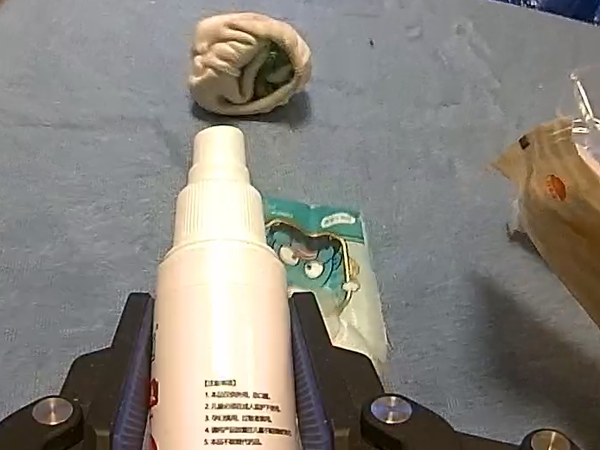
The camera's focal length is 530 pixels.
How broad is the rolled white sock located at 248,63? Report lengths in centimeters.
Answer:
6.2 centimeters
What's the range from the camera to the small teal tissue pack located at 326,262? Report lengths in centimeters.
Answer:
18.9 centimeters
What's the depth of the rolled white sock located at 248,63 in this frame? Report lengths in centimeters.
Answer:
27.0 centimeters
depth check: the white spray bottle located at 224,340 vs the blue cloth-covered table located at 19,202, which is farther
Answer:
the blue cloth-covered table
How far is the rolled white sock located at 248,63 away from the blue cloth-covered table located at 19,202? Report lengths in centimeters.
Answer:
13.3 centimeters
